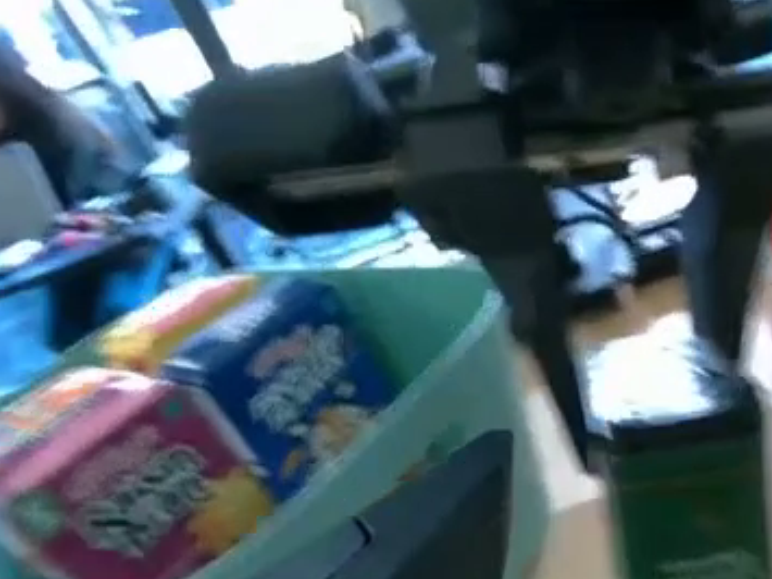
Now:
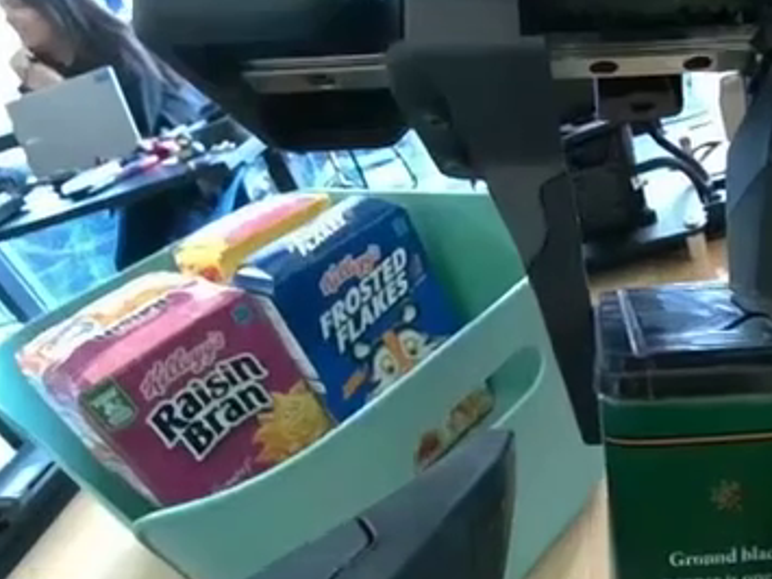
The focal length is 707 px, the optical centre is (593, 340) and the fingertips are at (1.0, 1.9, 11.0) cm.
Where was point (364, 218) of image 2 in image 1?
[293, 299]
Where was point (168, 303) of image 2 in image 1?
[95, 401]
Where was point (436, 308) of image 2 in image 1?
[370, 380]
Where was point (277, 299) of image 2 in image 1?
[210, 388]
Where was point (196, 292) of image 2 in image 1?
[124, 388]
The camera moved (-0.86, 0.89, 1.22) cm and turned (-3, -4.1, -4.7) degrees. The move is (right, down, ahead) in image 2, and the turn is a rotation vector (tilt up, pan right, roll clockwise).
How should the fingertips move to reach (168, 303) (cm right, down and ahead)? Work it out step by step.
Match in image 1: (95, 401)
Lens distortion: small
With the camera's turn undone = (95, 401) rotated by (3, 4.1, 4.7) degrees = (166, 325)
Parallax in y = 325 − 303 = 22 px
Pixels from centre = 325 − 340 = -15 px
Depth = (focal length × move down − pixels from centre × move ahead) ÷ parallax = (707 × 0.89 − (-15) × 1.22) ÷ 22 = (629.23 − (-18.3)) ÷ 22 = 647.53 ÷ 22 = 29.4 cm
Right of the camera ≈ -17.9 cm
Down from the camera ≈ -1.5 cm
From the fingertips = (right, down, depth) − fingertips = (-17.9, -1.5, 29.4) − (1.0, 1.9, 11.0) = (-18.9, -3.4, 18.4) cm
Between the fingers? no
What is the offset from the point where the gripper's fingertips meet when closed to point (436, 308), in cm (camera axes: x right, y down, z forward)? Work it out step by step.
Match in image 1: (370, 380)
Lens distortion: small
With the camera's turn undone = (370, 380) rotated by (3, 4.1, 4.7) degrees = (424, 327)
Parallax in y = 327 − 308 = 19 px
Pixels from centre = 327 − 340 = -13 px
Depth = (focal length × move down − pixels from centre × move ahead) ÷ parallax = (707 × 0.89 − (-13) × 1.22) ÷ 19 = (629.23 − (-15.86)) ÷ 19 = 645.09 ÷ 19 = 34.0 cm
Right of the camera = (x − centre x) × depth ÷ focal length = (436 − 593) × 34.0 ÷ 707 = -7.6 cm
Down from the camera = (y − centre y) × depth ÷ focal length = (308 − 340) × 34.0 ÷ 707 = -1.5 cm
From the fingertips = (right, down, depth) − fingertips = (-7.6, -1.5, 34.0) − (1.0, 1.9, 11.0) = (-8.6, -3.4, 23.0) cm
Between the fingers? no
